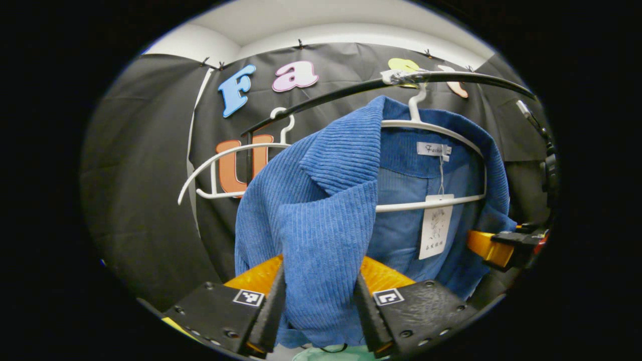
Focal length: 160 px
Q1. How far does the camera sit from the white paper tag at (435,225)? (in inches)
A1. 6.0 inches

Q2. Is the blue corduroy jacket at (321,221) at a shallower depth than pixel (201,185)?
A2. yes

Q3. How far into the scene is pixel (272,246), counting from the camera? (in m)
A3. 0.127 meters

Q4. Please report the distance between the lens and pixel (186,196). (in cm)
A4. 53.8 centimeters

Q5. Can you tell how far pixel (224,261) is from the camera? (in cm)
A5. 65.1 centimeters

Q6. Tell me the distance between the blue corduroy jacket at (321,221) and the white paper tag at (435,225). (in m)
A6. 0.152 meters

